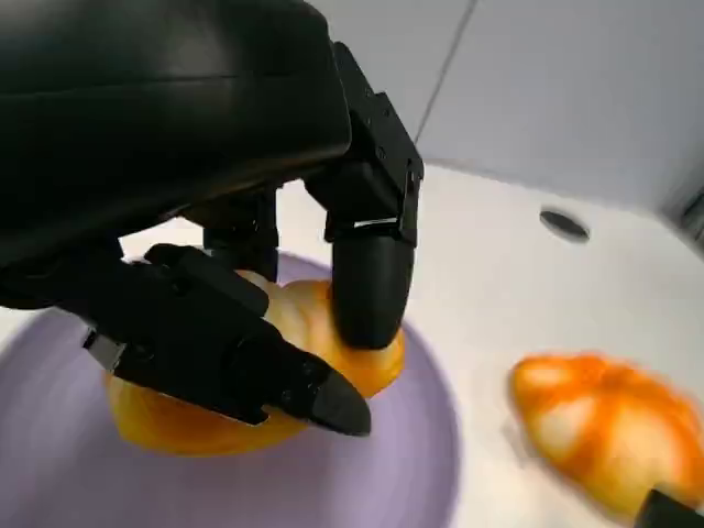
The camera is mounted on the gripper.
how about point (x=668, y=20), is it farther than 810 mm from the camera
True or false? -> False
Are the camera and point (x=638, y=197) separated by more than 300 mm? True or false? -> True
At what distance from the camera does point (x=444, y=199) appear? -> Approx. 397 mm
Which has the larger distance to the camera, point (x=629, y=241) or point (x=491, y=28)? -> Point (x=629, y=241)
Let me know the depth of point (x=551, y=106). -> Approx. 392 mm
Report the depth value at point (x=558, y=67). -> Approx. 368 mm
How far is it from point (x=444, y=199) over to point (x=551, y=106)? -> Approx. 129 mm
